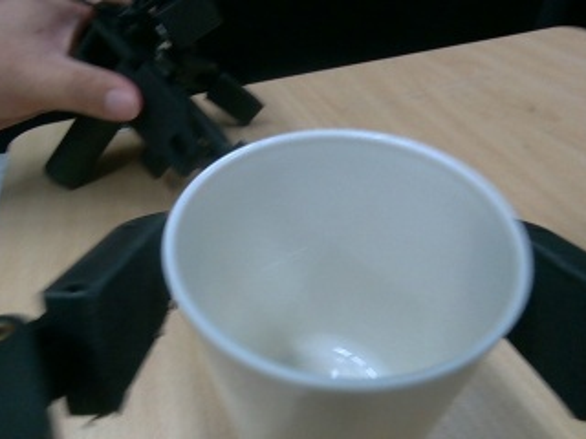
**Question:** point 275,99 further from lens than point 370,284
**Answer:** yep

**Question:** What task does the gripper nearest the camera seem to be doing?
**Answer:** grasping a cup

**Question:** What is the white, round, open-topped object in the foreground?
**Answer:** a cup

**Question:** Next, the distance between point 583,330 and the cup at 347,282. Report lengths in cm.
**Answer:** roughly 6.7 cm

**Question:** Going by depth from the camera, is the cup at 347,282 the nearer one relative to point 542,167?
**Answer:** yep

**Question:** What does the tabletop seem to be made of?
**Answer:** wood

